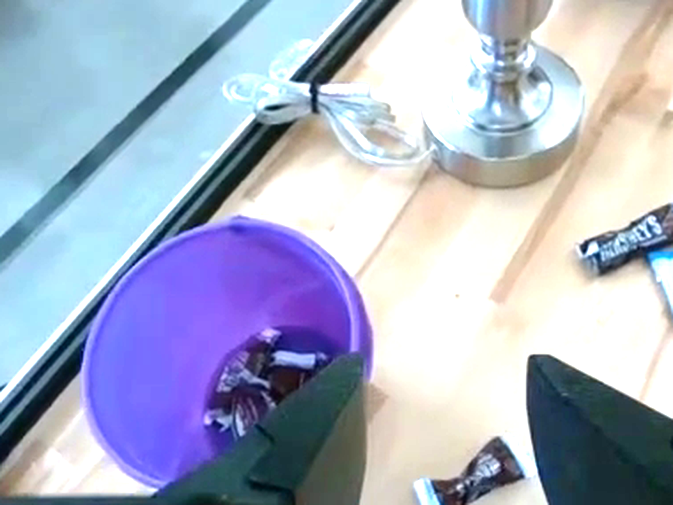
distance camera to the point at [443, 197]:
0.45 meters
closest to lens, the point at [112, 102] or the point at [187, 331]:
The point at [187, 331]
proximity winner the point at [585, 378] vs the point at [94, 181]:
The point at [585, 378]
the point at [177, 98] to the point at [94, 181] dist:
0.36 meters
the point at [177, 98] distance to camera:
1.84 meters
